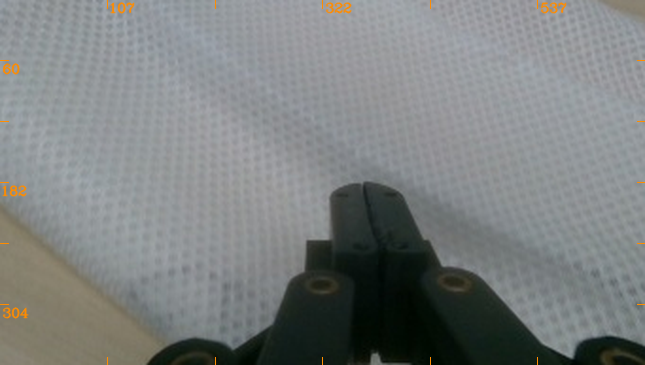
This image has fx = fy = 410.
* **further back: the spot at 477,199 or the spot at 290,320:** The spot at 477,199
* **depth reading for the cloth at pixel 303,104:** 18.0 centimeters
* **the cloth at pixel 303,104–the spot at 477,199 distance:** 8.2 centimeters
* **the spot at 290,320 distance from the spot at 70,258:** 13.5 centimeters
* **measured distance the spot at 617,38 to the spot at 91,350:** 26.3 centimeters
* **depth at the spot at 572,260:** 14.5 centimeters
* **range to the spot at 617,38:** 19.5 centimeters
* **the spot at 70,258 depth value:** 15.9 centimeters
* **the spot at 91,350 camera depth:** 14.7 centimeters
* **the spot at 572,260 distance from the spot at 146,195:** 16.2 centimeters
